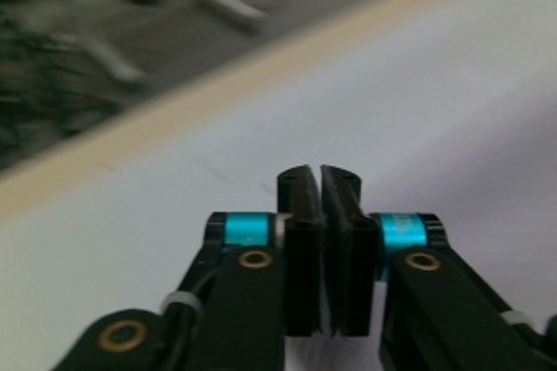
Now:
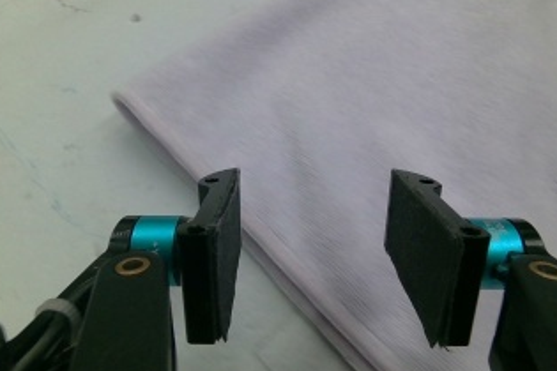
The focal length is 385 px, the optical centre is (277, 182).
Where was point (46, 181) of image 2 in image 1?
hidden
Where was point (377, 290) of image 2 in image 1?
out of view
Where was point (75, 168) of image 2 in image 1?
hidden
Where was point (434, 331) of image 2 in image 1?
on the gripper
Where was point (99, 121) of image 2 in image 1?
hidden
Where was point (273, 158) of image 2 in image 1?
hidden
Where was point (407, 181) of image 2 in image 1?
on the gripper
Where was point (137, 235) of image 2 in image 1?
on the gripper
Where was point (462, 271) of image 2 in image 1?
on the gripper
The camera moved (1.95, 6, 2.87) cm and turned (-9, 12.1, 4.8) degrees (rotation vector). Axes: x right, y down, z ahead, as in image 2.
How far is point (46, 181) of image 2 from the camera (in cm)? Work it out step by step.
Same point in image 1: hidden, so can't triangulate
Depth by eye ≈ 15.9 cm
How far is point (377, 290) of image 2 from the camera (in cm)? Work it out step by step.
Same point in image 1: out of view, so can't triangulate
Depth by eye ≈ 13.8 cm
